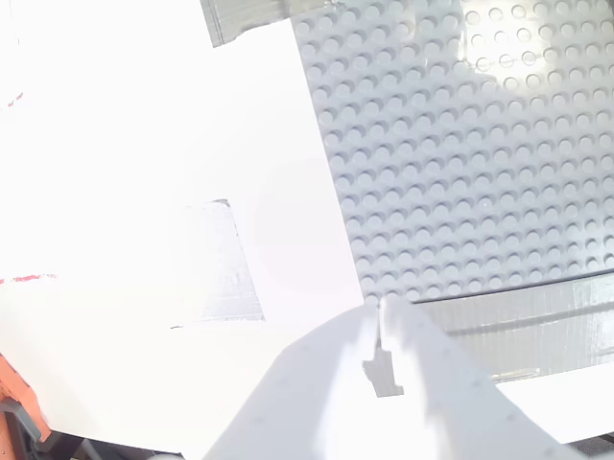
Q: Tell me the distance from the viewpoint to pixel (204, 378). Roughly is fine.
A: About 9 inches
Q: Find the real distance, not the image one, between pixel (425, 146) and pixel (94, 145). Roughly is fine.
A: About 5 inches
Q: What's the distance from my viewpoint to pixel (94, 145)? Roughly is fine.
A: About 8 inches
